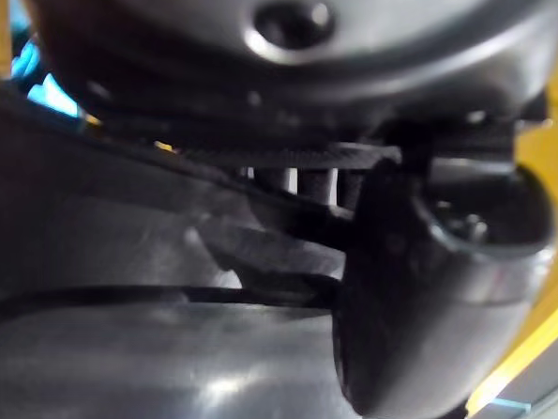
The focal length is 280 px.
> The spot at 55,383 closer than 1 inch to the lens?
no
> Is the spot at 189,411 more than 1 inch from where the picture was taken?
yes
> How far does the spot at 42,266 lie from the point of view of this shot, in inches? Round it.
3 inches
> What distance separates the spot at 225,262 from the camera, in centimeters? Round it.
8 centimeters
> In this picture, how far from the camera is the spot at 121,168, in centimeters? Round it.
6 centimeters
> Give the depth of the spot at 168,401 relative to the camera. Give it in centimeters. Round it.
8 centimeters
